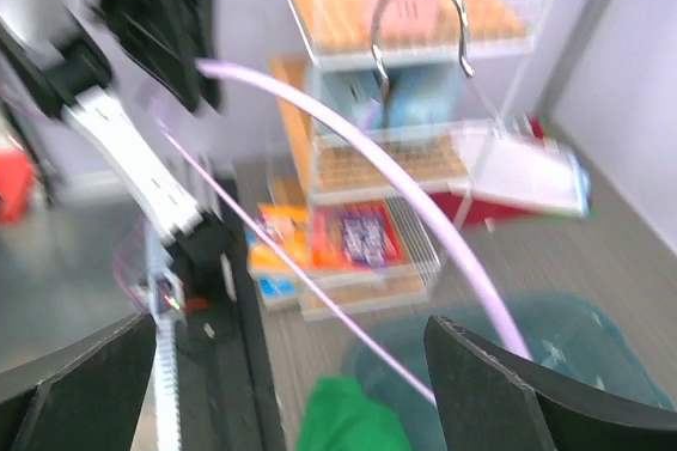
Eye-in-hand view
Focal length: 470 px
Horizontal alignment with the pink packet requires moving which way, left or right?
Answer: right
is the gripper right of the silver hook
Answer: nope
how far away is the pink packet from the camera in this shot
[m] A rough figure will do.
Answer: 0.37
would 0.17 m of forward travel leave the gripper short of the silver hook
Answer: yep
